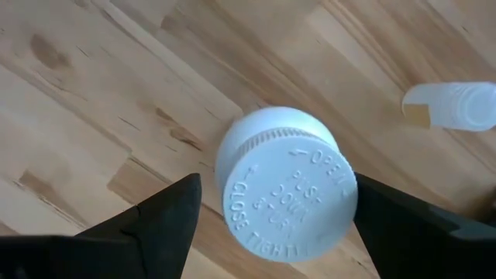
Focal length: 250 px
Q: After applying np.flipud to the image, which would appear lower, the white bottle @ (450, 105) or the white cap @ (284, 175)?
A: The white bottle.
Q: When the white bottle @ (450, 105) is pulled away from the white cap @ (284, 175), which side of the white bottle @ (450, 105) goes first, right or left?
A: Right.
Q: If I add a logo on one half, which half keeps it off the white bottle @ (450, 105), right or left?
A: Left.
